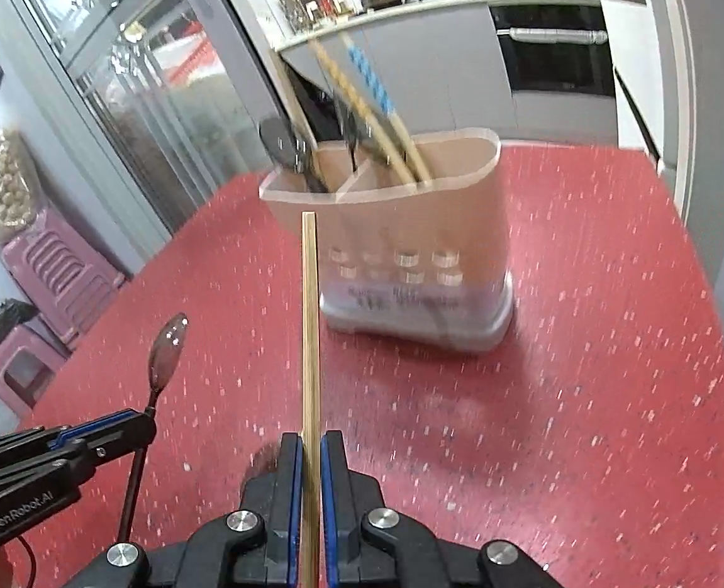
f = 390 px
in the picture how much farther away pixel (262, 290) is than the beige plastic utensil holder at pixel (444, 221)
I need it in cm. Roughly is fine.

Relative to the beige plastic utensil holder at pixel (444, 221), pixel (262, 290) is further back by 20 cm.

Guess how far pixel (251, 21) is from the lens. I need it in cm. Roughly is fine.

In camera coordinates, pixel (251, 21) has a depth of 53 cm.

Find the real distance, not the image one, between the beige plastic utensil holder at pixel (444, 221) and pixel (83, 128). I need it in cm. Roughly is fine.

The vector from the beige plastic utensil holder at pixel (444, 221) to pixel (83, 128) has a length of 118 cm.

